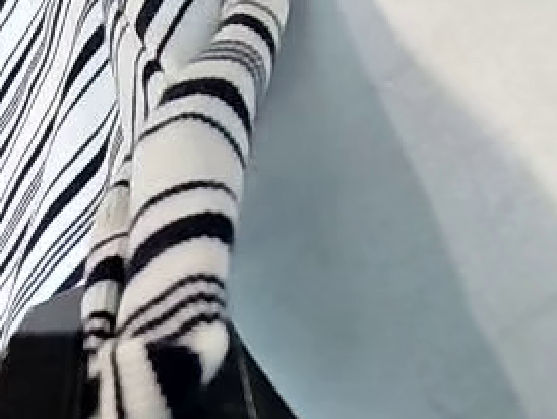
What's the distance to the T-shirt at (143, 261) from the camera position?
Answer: ~0.065 meters
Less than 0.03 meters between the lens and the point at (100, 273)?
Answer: No
